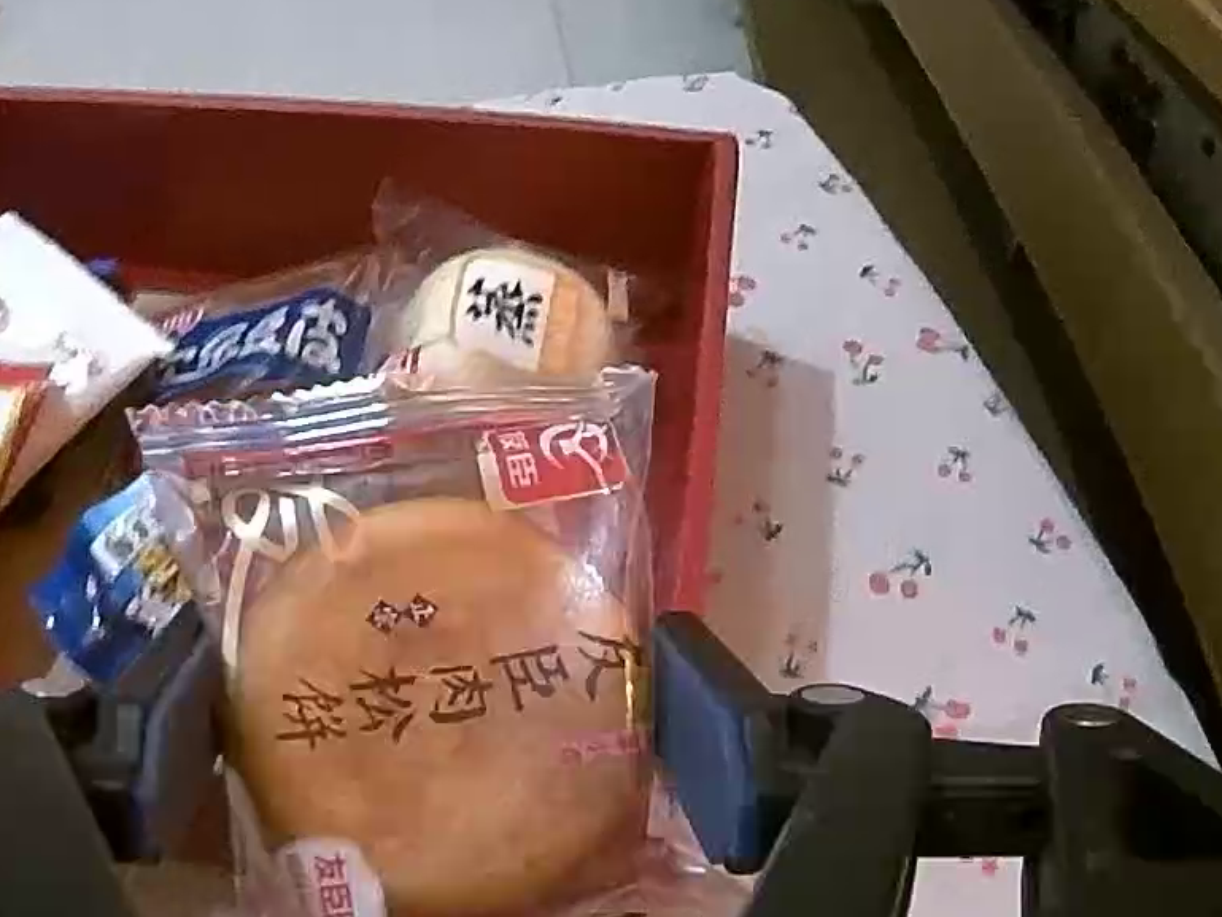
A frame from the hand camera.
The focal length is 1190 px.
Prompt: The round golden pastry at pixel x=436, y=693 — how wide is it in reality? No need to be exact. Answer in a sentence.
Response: I'd estimate 5 cm.

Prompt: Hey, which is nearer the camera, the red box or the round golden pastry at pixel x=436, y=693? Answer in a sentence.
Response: The round golden pastry is in front.

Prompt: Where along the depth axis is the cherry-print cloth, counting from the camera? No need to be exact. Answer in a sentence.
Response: It's roughly 29 cm from the lens.

